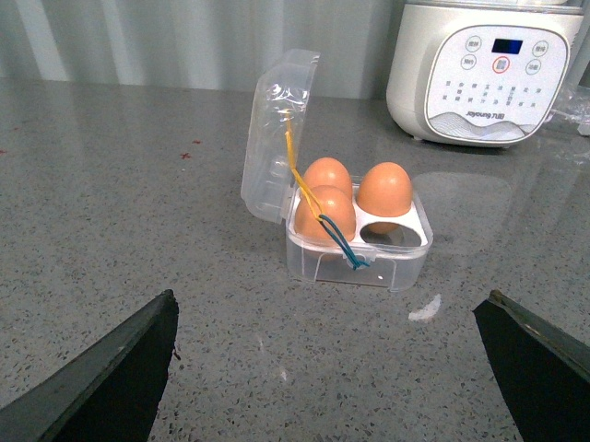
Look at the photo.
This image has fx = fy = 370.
Quick one: point (x=412, y=293) or point (x=350, y=14), which is farther out from the camera? Reply in plain English. The more distant is point (x=350, y=14).
How much farther from the viewer is point (x=93, y=25) than point (x=353, y=325)? Reply in plain English. 44.9 cm more distance.
Tell me the distance from the viewpoint to the box @ (x=369, y=267). Reply in plain English. About 23.9 cm.
Find out if point (x=48, y=422) is farther than 8.2 cm from the camera
True or false? false
